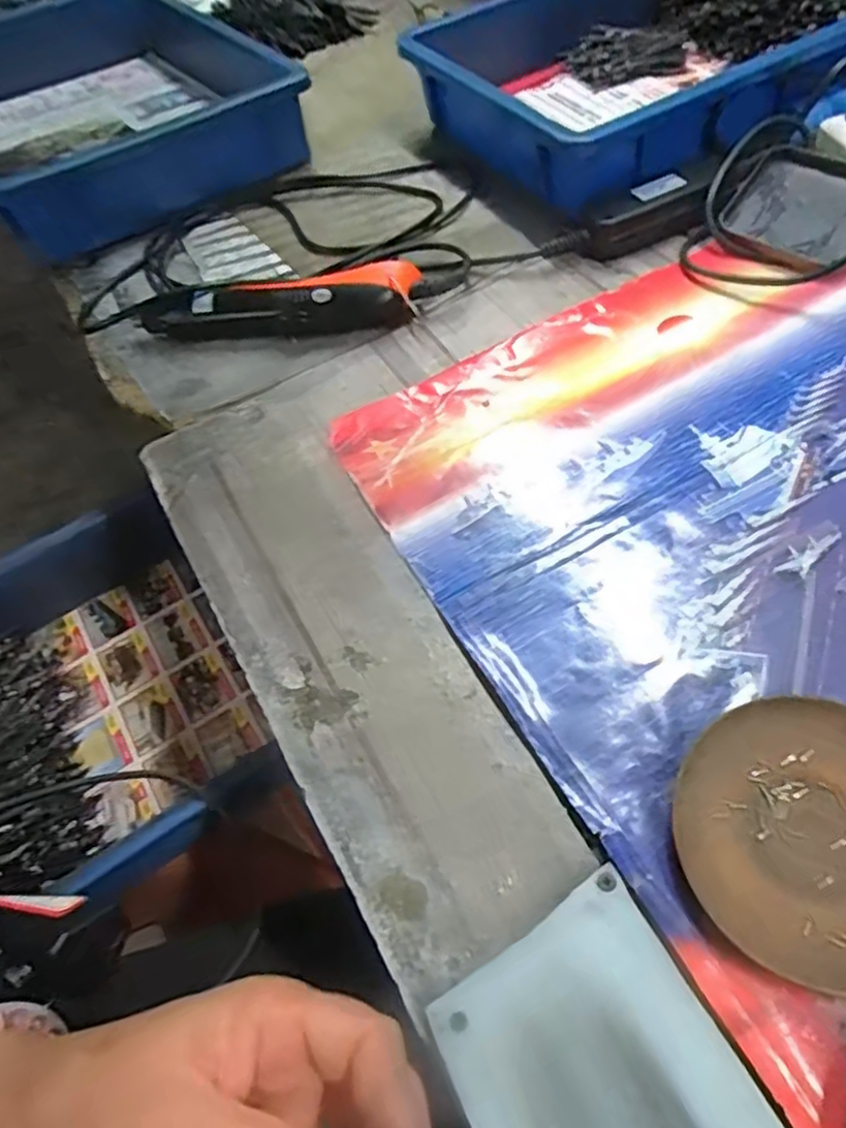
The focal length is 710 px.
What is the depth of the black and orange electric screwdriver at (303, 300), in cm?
53.2
